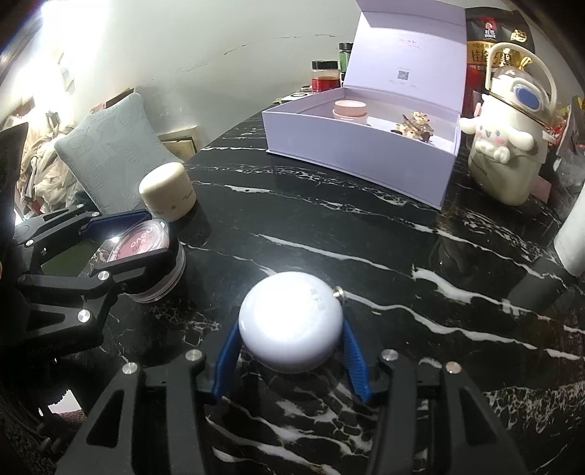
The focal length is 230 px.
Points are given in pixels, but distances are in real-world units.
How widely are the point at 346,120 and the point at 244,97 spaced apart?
0.518m

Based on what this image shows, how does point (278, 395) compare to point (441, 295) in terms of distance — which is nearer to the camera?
point (278, 395)

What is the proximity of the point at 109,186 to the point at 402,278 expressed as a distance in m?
0.872

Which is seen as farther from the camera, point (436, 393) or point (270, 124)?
point (270, 124)

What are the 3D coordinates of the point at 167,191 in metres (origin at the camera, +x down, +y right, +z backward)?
(-0.057, -0.115, -0.182)

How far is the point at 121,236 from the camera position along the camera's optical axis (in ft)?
0.459

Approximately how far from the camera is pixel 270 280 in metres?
0.109

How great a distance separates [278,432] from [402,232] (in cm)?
16.5

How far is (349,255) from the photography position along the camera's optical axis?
15.8cm

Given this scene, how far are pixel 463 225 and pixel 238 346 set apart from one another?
0.209 metres

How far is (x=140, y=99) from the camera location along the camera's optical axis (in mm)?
613

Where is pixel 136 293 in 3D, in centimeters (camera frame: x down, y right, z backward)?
(2.8, -10.8, -12.9)

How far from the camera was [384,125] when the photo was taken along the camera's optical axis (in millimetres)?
316

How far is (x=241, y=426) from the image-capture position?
93 mm

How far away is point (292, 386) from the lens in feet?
0.349

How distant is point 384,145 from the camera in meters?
0.175

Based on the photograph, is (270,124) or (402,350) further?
(270,124)

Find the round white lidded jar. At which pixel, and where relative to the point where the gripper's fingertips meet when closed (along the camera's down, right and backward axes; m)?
(291,322), offset (-0.007, -0.001, 0.037)
